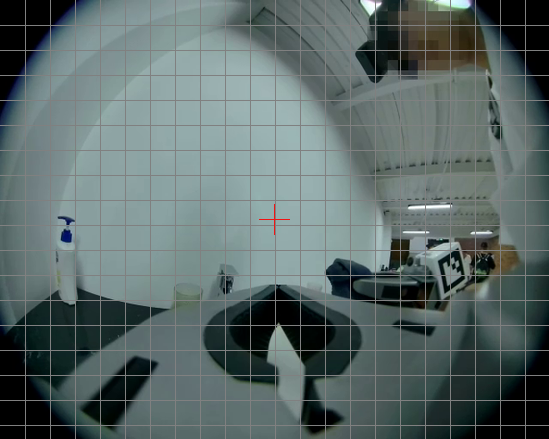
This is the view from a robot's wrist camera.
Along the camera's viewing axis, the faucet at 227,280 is 34.9 centimeters out.
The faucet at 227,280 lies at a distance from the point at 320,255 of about 62.9 centimeters.
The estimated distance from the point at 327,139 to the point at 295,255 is 97.0 centimeters.
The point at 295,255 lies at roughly 65.1 centimeters from the camera.
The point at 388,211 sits 316.4 centimeters from the camera.
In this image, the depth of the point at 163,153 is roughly 29.7 centimeters.
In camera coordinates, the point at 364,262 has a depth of 154.6 centimeters.
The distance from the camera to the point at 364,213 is 154.2 centimeters.
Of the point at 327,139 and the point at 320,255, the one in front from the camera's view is the point at 320,255.
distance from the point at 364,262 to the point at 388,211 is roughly 282.3 centimeters
